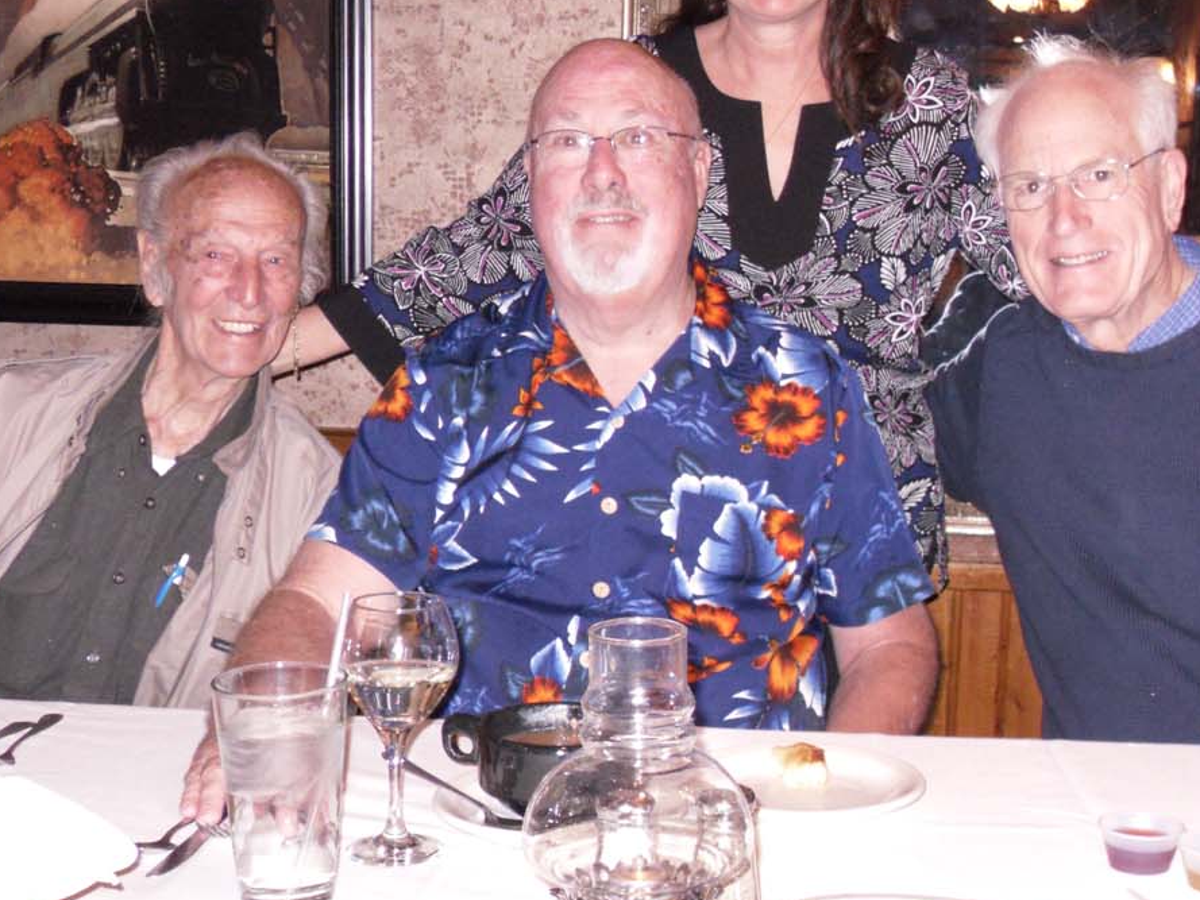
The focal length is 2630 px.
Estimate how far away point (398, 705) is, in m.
1.794
